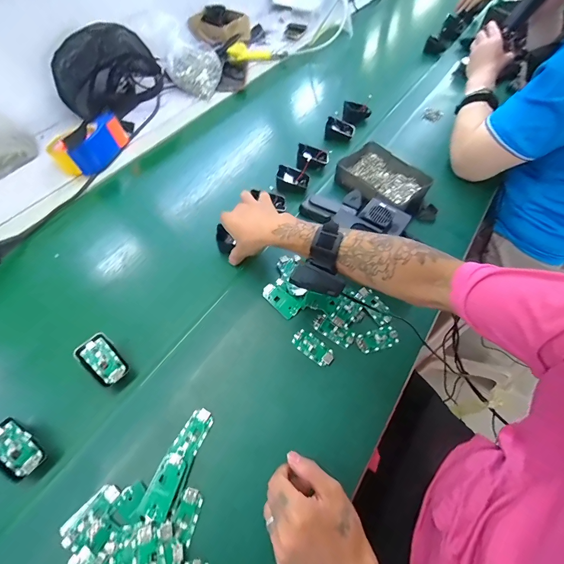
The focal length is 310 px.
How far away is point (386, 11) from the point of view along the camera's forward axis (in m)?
1.752

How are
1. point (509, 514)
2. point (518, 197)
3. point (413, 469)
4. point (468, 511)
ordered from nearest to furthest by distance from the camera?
point (509, 514) → point (468, 511) → point (413, 469) → point (518, 197)

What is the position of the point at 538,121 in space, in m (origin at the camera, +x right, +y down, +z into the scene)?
(0.426, -0.267, 0.519)

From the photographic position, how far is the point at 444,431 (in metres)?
0.590

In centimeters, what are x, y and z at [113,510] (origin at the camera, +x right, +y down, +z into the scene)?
(-18.8, 25.5, 34.9)

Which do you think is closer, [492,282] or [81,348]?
[492,282]

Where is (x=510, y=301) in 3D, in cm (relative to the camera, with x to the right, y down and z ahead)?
(20.8, 1.8, 28.4)

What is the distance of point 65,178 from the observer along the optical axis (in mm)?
654

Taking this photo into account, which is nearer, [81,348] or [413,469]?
[81,348]

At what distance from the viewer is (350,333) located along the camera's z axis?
471 millimetres

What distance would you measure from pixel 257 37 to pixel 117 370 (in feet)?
3.664

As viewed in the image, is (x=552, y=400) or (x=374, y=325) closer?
(x=552, y=400)

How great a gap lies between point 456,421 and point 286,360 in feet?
1.256

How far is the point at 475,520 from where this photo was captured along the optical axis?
0.378 m

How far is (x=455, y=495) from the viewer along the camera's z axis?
0.416 metres

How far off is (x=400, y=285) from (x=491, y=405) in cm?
36.3

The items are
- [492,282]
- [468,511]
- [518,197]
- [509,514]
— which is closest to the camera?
[492,282]

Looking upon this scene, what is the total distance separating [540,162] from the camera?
1.928 feet

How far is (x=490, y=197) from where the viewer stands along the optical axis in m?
0.664

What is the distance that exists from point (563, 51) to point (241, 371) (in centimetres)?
70.6

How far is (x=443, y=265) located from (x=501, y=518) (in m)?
0.294

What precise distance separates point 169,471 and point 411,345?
1.187 ft

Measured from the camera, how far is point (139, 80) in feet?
2.747
